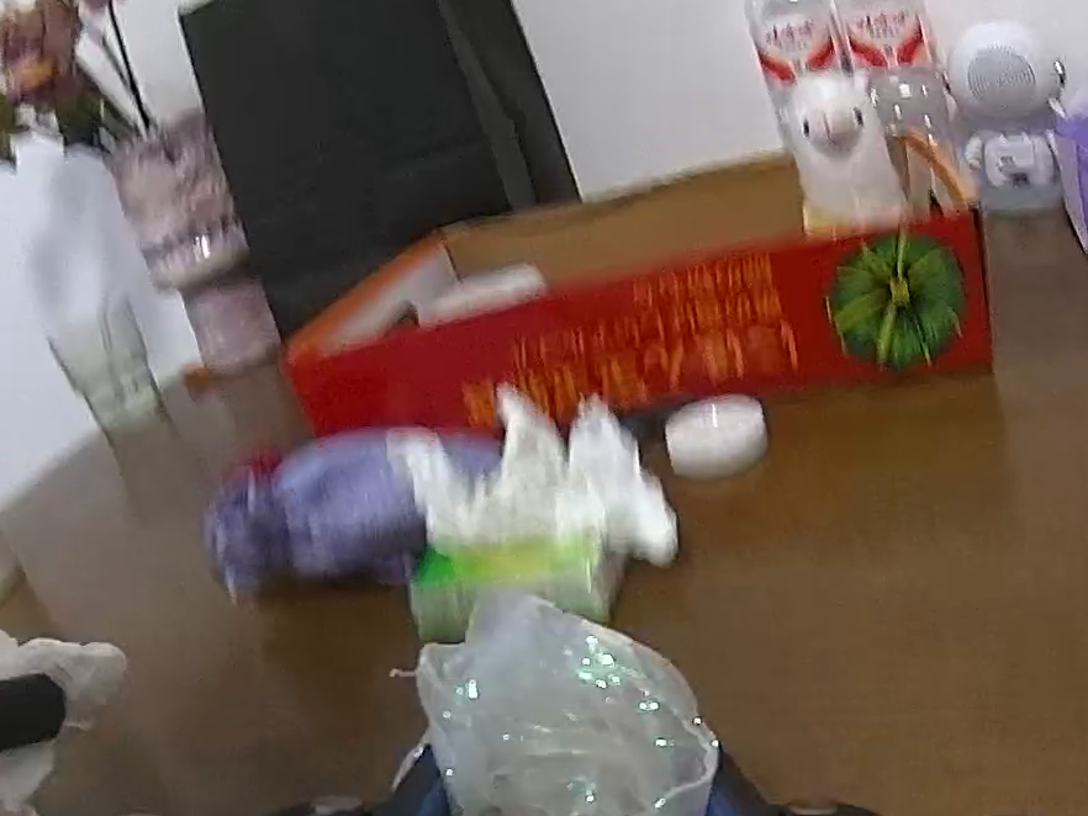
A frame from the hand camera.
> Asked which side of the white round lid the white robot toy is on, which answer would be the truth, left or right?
right
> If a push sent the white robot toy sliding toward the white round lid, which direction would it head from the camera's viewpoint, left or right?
left
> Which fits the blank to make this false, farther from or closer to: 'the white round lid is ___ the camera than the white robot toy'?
farther from
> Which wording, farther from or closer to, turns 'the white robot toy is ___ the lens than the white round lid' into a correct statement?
farther from
